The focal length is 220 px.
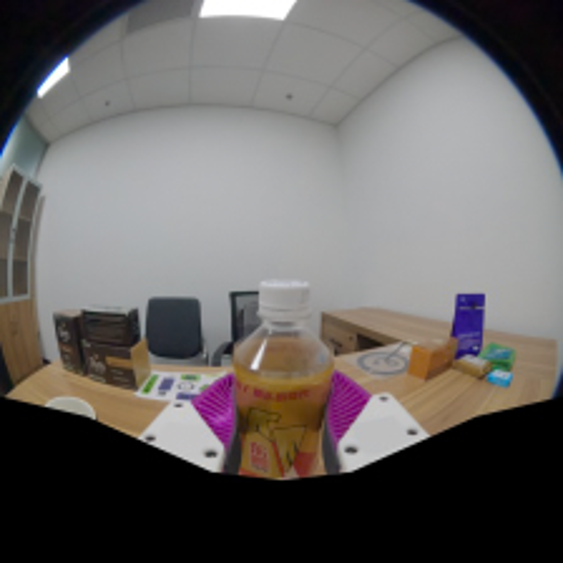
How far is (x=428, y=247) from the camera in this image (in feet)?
3.468

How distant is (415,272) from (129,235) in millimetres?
1996

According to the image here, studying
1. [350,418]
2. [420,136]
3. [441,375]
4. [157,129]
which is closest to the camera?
[350,418]

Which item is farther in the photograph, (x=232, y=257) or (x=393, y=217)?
(x=232, y=257)

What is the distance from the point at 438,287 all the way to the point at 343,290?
3.142 ft

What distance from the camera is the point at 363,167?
1.574 metres

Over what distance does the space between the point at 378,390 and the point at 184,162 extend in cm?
186.2

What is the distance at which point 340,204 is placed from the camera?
1882mm

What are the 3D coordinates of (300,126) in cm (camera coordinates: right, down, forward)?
(17.0, -149.8, 175.6)

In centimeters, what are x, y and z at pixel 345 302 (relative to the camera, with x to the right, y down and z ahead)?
(55.9, 20.2, 190.3)

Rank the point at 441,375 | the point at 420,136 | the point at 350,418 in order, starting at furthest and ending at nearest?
the point at 420,136
the point at 441,375
the point at 350,418

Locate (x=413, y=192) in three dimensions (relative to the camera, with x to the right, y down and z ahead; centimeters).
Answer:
(81.9, -55.2, 111.7)

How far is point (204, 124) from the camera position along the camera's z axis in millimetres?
1469

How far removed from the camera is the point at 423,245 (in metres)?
1.095

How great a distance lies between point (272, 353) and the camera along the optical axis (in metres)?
0.097

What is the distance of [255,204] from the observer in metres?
1.635

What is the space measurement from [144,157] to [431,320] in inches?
92.50

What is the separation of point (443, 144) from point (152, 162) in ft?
6.792

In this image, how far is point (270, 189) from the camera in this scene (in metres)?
1.672

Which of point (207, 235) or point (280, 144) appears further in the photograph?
point (280, 144)

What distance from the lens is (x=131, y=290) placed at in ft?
4.419

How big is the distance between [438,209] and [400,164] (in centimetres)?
45.1

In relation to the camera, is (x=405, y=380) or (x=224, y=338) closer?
(x=405, y=380)
